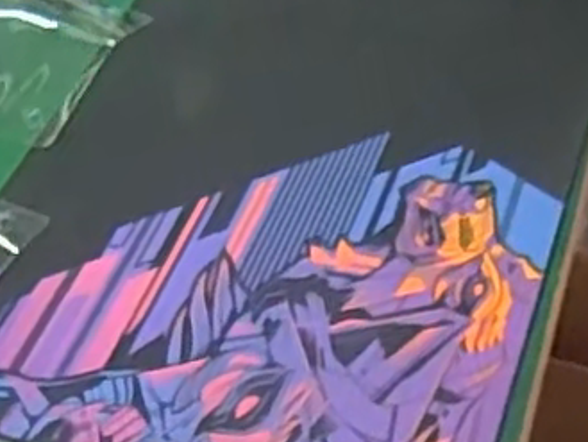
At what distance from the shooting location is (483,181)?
1.947 feet

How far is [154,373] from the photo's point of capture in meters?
0.521

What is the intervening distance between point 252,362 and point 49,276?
12.1 cm

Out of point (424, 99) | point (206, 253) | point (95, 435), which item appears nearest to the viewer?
point (95, 435)

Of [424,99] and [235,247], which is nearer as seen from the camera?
[235,247]

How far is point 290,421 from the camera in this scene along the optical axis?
501 millimetres

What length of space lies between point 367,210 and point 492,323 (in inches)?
3.73

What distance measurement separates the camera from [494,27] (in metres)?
0.673

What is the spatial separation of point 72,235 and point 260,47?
18.1 cm

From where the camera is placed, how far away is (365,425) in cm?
49.9

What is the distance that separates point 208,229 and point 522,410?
19.0 cm

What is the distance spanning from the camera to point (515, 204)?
581 millimetres

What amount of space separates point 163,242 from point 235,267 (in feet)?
0.143

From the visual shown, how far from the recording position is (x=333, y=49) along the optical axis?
26.49 inches

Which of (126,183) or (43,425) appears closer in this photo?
(43,425)

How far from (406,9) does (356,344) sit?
25.8cm

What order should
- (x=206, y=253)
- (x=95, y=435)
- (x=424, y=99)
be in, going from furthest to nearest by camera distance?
(x=424, y=99) → (x=206, y=253) → (x=95, y=435)

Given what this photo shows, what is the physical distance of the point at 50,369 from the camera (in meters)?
0.523

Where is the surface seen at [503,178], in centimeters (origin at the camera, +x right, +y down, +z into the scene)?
(11.4, -2.3, 59.4)

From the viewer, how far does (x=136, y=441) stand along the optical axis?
49.6 centimetres

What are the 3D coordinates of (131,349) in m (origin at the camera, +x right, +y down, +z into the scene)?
(-0.081, 0.064, 0.531)

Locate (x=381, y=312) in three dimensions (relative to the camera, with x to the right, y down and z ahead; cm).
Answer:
(4.4, 4.6, 54.0)

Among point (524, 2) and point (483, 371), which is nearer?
point (483, 371)
